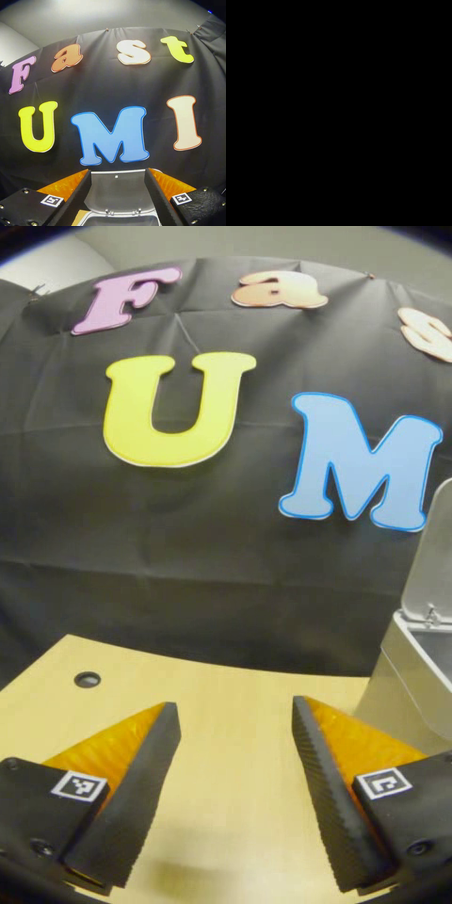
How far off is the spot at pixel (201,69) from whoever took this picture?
48.4 cm
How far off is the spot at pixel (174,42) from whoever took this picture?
52.2 cm
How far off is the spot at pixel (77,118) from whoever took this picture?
50.6 cm
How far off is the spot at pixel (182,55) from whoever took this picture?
50.6 cm
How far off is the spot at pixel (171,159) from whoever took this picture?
44.1 cm
